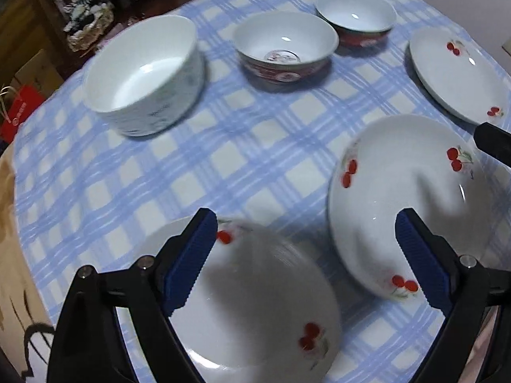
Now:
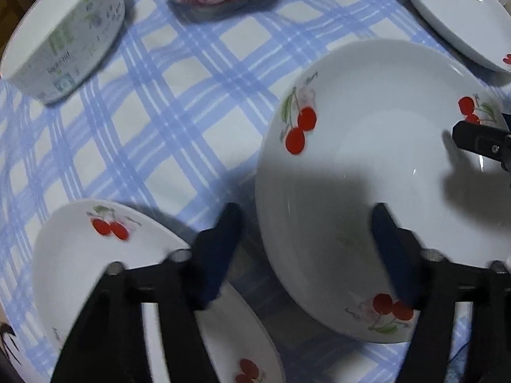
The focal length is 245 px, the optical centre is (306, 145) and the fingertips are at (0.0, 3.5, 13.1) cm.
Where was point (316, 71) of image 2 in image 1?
[359, 138]
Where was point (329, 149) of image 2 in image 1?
[364, 184]
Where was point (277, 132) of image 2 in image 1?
[338, 174]
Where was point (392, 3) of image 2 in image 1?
[404, 77]
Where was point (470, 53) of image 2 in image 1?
[458, 115]
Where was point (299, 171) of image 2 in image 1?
[348, 197]
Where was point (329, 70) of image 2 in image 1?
[368, 138]
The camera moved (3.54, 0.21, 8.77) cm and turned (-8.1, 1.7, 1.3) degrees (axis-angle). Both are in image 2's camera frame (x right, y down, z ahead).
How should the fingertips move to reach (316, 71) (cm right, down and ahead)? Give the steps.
In image 1: (359, 138)
Lens distortion: small
With the camera's turn undone = (359, 138) rotated by (8.1, -1.7, -1.3) degrees = (352, 102)
Shift in x = 352 − 316 = 36 px
Pixels from centre = 352 − 306 = 46 px
Depth = (focal length × move right − pixels from centre × move ahead) / shift = (245 × 3.54 − 46 × 8.77) / 36 = (867.3 − 403.42) / 36 = 463.88 / 36 = 12.9 cm
Right of the camera = (x − centre x) × depth / focal length = (316 − 306) × 12.9 / 245 = 0.5 cm
Down from the camera = (y − centre y) × depth / focal length = (71 − 145) × 12.9 / 245 = -3.9 cm
From the fingertips = (right, down, depth) − fingertips = (0.5, -3.9, 12.9) − (0.0, 3.5, 13.1) = (0.5, -7.4, -0.2) cm
Between the fingers? no
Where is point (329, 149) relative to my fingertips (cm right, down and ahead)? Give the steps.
In image 1: (364, 184)
Lens distortion: too large to triangulate
Depth ≈ 13.9 cm
Right of the camera = (x − centre x) × depth / focal length = (329 − 306) × 13.9 / 245 = 1.3 cm
Down from the camera = (y − centre y) × depth / focal length = (149 − 145) × 13.9 / 245 = 0.2 cm
From the fingertips = (right, down, depth) − fingertips = (1.3, 0.2, 13.9) − (0.0, 3.5, 13.1) = (1.3, -3.3, 0.8) cm
Between the fingers? no
